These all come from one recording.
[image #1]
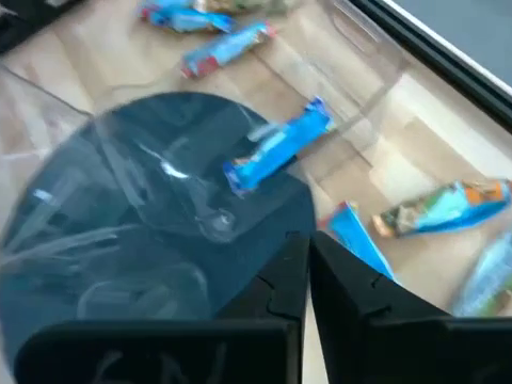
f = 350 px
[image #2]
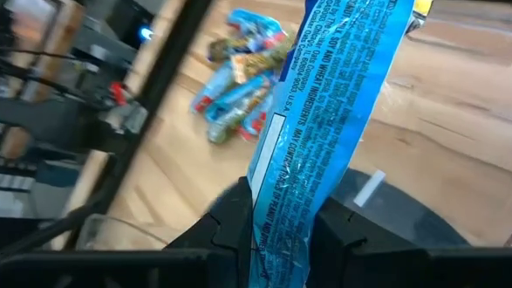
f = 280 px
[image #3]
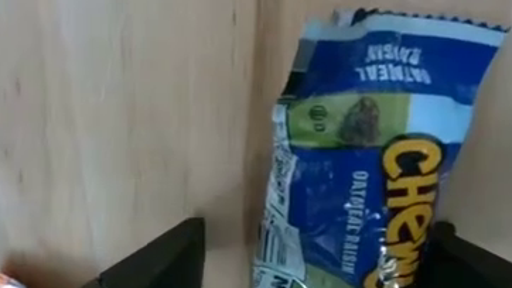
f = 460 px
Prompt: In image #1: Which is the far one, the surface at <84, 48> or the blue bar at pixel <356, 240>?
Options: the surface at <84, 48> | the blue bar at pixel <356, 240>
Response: the surface at <84, 48>

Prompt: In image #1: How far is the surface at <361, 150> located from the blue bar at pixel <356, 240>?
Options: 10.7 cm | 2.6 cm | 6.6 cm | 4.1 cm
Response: 10.7 cm

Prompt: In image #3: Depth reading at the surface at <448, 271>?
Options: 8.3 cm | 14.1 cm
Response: 8.3 cm

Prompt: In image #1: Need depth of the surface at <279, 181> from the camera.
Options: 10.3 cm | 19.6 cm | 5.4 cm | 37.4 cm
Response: 37.4 cm

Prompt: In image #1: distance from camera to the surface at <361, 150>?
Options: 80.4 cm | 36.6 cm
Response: 36.6 cm

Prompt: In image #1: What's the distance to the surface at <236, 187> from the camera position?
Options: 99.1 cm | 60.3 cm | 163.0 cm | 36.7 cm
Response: 36.7 cm

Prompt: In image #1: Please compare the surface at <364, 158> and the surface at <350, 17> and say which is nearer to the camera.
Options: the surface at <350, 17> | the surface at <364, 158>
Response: the surface at <364, 158>

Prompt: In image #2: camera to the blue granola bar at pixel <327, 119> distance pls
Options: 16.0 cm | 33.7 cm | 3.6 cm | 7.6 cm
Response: 7.6 cm

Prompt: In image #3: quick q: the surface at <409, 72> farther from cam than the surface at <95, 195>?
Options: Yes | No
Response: No

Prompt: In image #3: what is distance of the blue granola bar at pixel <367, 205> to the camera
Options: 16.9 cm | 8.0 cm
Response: 8.0 cm

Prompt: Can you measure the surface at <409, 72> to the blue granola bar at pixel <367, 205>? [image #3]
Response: 2.4 cm

